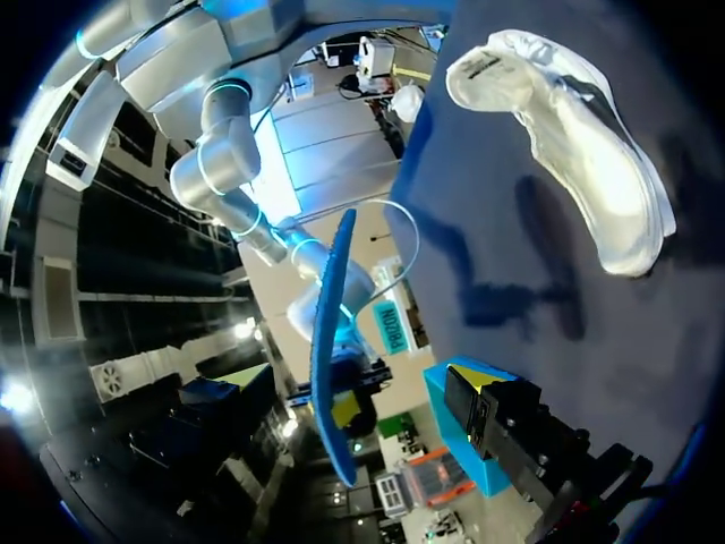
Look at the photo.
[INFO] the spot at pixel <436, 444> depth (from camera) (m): 4.49
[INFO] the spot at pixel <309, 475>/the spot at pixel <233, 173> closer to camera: spot at pixel <233, 173>
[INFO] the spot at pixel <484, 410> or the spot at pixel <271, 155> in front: spot at pixel <484, 410>
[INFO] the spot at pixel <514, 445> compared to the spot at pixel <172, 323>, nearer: spot at pixel <514, 445>
